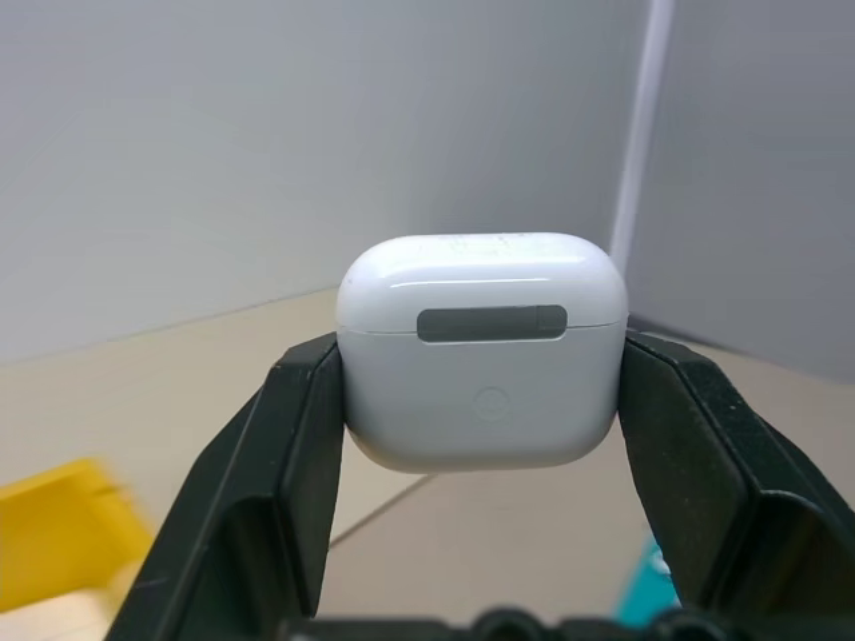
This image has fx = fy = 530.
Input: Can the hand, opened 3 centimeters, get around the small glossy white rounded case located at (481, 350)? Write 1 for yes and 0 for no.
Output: 0
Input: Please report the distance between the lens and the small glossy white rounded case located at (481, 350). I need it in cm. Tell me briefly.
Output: About 9 centimeters.
